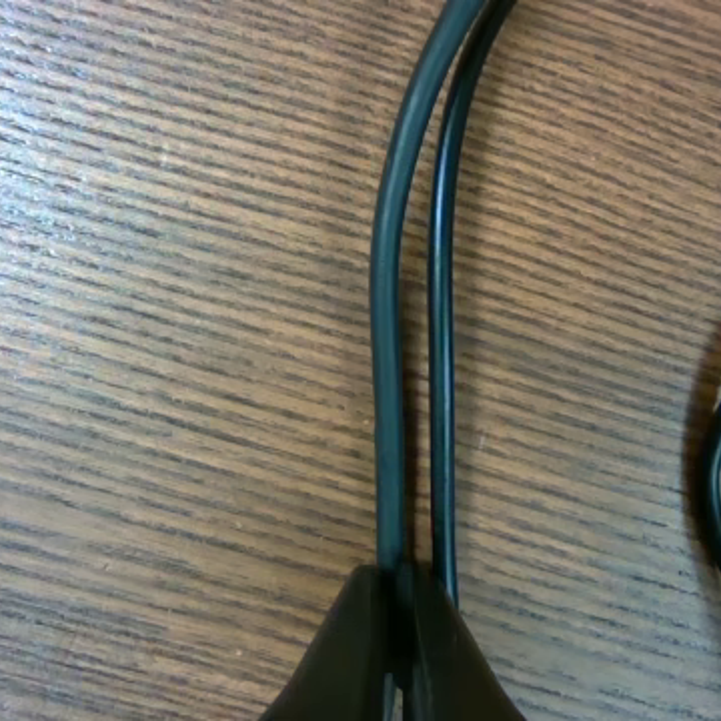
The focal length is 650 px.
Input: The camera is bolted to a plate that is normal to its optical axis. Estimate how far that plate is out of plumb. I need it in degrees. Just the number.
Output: 86
